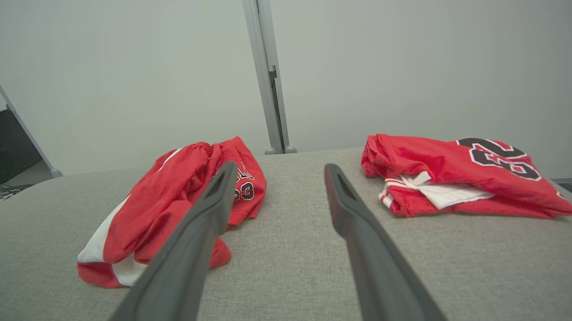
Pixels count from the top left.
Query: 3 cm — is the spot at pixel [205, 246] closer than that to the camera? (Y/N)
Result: N
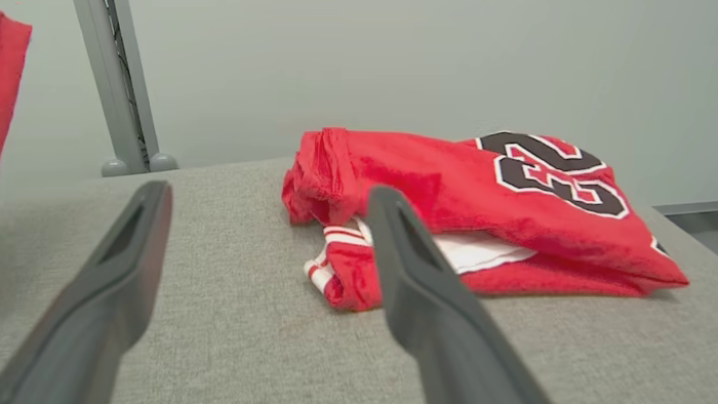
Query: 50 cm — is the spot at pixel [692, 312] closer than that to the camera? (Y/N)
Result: Y
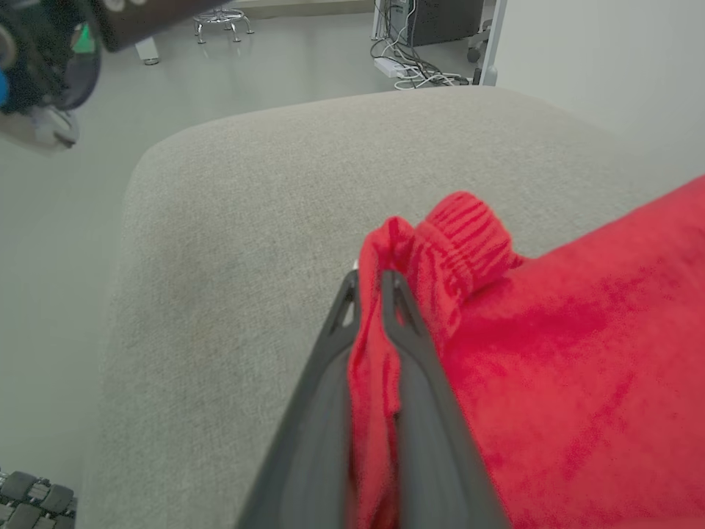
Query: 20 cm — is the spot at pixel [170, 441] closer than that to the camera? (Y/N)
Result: Y
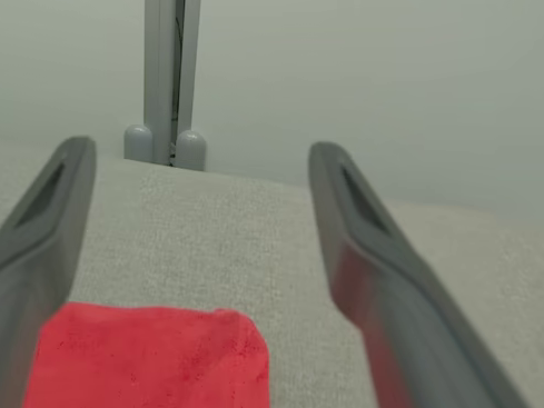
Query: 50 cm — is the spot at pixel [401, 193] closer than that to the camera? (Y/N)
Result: N
